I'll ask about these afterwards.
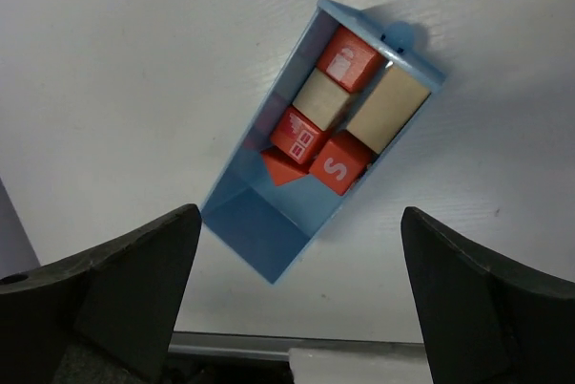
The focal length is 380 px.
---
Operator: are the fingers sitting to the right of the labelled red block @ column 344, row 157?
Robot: no
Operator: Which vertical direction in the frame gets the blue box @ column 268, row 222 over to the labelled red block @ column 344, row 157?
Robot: up
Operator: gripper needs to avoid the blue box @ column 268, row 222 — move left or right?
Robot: right
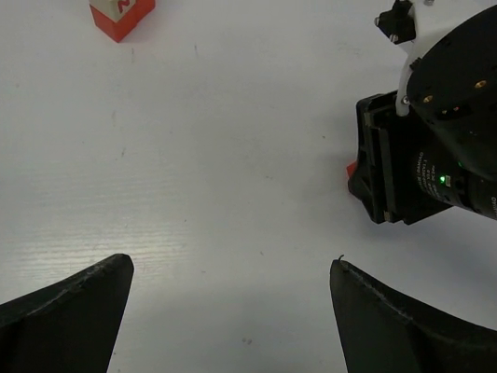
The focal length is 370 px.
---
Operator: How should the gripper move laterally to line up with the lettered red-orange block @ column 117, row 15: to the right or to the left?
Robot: left
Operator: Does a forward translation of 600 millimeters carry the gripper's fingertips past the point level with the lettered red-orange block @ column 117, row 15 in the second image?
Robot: yes
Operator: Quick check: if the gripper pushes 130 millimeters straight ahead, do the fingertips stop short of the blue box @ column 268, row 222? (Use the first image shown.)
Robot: no
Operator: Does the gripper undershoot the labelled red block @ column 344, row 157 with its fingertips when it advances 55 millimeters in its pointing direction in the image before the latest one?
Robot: yes
